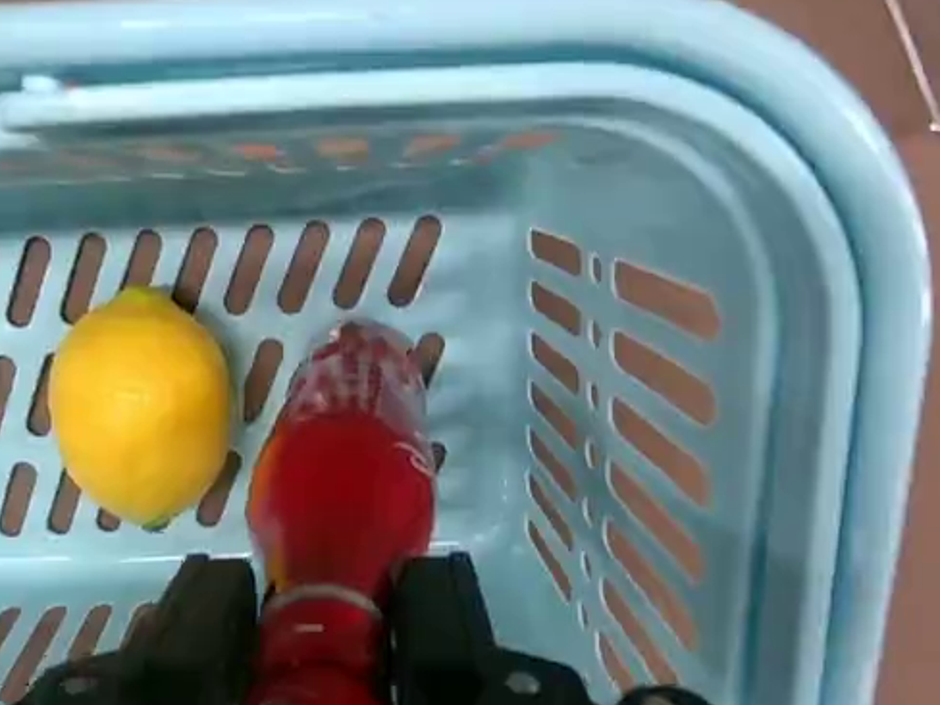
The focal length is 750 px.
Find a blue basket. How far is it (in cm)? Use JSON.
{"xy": [831, 270], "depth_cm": 12.0}
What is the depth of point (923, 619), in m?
0.34
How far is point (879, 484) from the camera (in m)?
0.13
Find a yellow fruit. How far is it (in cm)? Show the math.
Location: (143, 405)
Endpoints: (69, 334), (215, 480)
Size in the image = √((215 − 69)² + (480 − 334)²) = 206 px
Real size ≈ 7.3 cm
Depth = focal length × real size ÷ size in the image = 750 × 7.3 ÷ 206 = 26.6 cm
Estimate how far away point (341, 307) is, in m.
0.30
